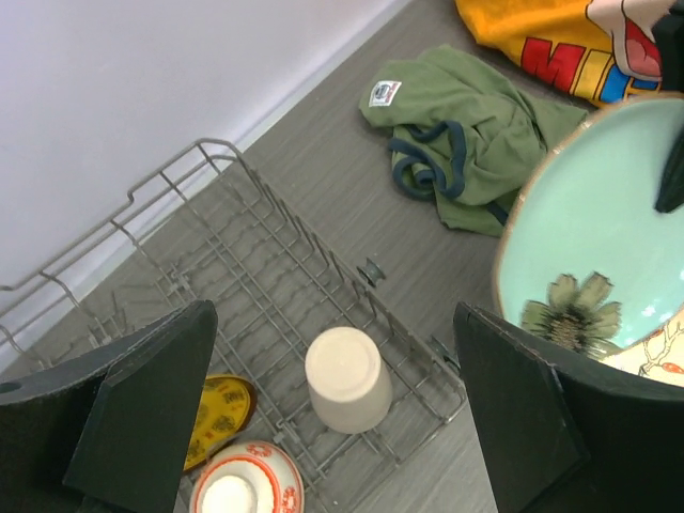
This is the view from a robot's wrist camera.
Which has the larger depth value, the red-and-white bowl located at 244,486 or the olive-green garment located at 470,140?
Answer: olive-green garment
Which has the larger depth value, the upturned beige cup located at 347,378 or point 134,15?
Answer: point 134,15
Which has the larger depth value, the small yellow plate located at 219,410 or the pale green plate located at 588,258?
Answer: small yellow plate
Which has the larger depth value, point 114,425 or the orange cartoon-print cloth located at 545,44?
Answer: orange cartoon-print cloth located at 545,44
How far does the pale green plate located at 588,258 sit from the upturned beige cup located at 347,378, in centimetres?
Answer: 19.8
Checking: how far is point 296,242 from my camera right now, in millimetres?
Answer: 544
